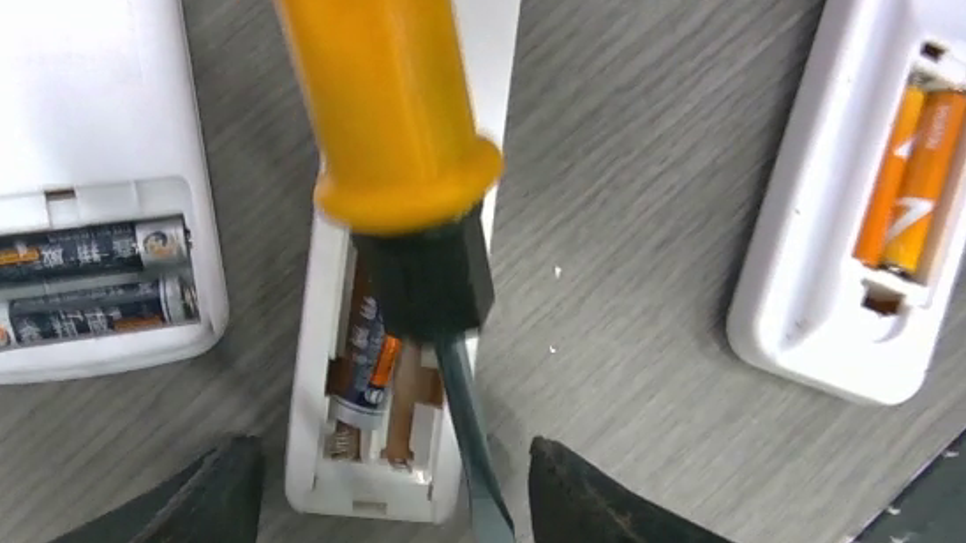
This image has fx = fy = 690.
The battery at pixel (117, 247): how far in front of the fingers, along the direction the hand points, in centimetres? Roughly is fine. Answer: Roughly 2 cm.
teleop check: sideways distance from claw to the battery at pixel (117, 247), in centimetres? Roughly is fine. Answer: Close to 5 cm left.
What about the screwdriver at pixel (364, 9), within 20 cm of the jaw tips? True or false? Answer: true
